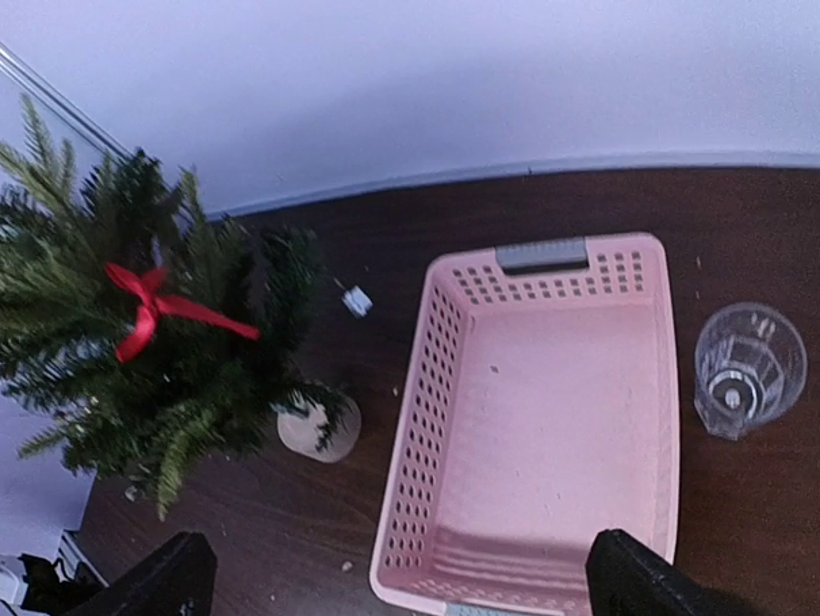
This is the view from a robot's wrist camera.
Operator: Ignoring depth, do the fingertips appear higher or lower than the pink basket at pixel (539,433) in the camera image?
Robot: lower
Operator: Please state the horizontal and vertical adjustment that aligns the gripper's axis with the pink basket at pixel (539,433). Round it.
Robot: 0.12 meters right, 0.15 meters down
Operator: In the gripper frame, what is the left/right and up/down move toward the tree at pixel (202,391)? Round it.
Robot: 0.12 meters left, 0.06 meters down
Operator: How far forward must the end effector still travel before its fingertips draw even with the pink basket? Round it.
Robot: about 0.25 meters
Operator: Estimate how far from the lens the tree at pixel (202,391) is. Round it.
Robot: about 0.27 meters
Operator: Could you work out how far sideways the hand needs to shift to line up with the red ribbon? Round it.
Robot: 0.13 meters left
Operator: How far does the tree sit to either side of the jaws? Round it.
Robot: 0.12 meters left
